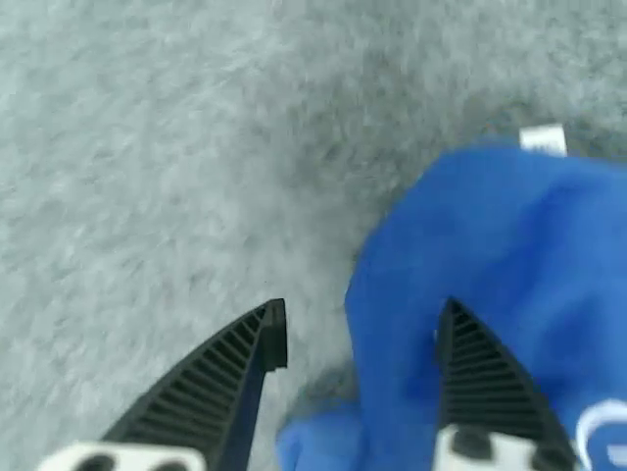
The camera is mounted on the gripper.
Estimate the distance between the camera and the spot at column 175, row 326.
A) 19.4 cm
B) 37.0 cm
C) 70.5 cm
A) 19.4 cm
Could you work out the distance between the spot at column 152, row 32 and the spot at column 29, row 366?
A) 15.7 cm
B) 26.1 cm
A) 15.7 cm
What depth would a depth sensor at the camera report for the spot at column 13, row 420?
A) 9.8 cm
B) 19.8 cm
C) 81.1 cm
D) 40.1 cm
B) 19.8 cm
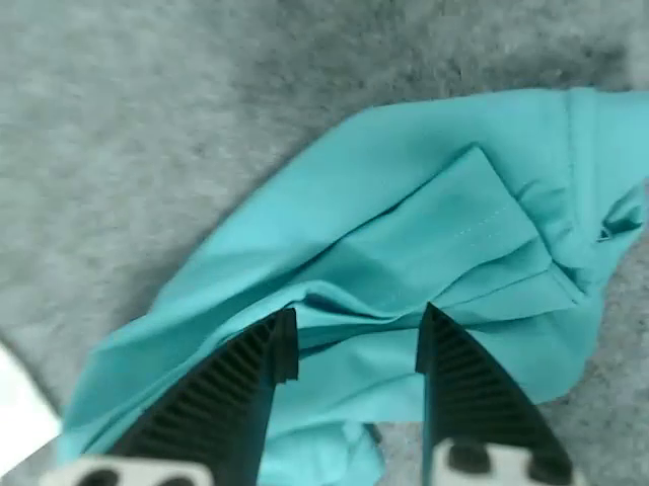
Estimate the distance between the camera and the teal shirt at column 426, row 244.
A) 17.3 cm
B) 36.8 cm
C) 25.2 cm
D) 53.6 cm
A) 17.3 cm
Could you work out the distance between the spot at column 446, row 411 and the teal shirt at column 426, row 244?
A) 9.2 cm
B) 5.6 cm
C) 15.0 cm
A) 9.2 cm
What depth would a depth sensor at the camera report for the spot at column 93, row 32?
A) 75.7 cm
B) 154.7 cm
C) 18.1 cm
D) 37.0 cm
C) 18.1 cm
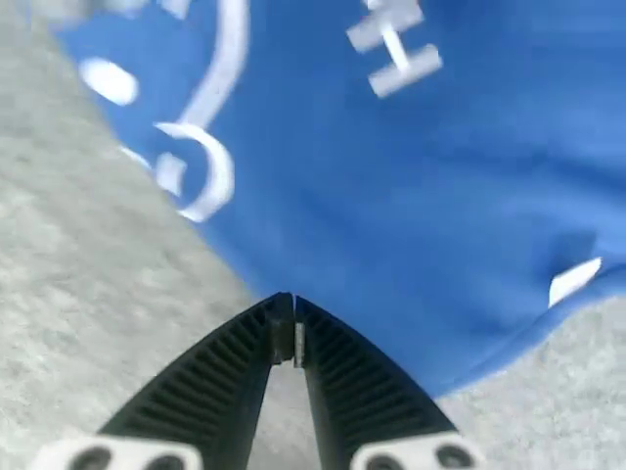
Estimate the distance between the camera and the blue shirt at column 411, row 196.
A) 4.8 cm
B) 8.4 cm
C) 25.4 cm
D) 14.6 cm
D) 14.6 cm
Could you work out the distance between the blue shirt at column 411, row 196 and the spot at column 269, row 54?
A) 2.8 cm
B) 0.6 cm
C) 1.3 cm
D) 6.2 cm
D) 6.2 cm
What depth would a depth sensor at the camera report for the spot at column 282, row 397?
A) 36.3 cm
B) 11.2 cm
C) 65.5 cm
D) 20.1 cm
D) 20.1 cm
